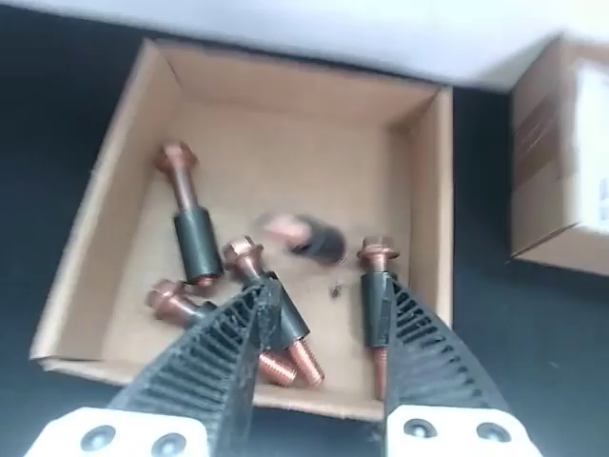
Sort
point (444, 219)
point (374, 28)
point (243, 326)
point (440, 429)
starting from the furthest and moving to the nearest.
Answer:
point (374, 28) → point (444, 219) → point (243, 326) → point (440, 429)

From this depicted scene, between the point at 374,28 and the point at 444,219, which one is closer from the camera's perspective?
the point at 444,219

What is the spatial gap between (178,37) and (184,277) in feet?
0.512

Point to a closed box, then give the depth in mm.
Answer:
(558,162), 205 mm

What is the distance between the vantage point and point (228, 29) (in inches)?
10.50

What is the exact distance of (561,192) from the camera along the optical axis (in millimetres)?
197

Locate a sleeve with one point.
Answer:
(378, 286)

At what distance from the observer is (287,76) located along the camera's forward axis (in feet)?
0.752

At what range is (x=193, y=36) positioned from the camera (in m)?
0.275

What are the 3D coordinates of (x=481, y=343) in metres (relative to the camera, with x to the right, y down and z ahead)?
(0.090, 0.060, 0.217)

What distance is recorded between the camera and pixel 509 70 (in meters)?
0.256

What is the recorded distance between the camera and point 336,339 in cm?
21.4

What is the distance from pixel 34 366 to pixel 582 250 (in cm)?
26.9

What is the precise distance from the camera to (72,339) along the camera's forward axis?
183mm

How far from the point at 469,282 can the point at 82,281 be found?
0.610 ft

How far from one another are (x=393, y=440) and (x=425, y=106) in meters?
0.195

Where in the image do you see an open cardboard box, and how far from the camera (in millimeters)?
(114, 218), 206 millimeters

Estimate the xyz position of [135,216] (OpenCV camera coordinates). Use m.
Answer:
(-0.085, -0.003, 0.225)

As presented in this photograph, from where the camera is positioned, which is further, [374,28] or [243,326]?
[374,28]

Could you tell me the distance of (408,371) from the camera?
3.64 inches
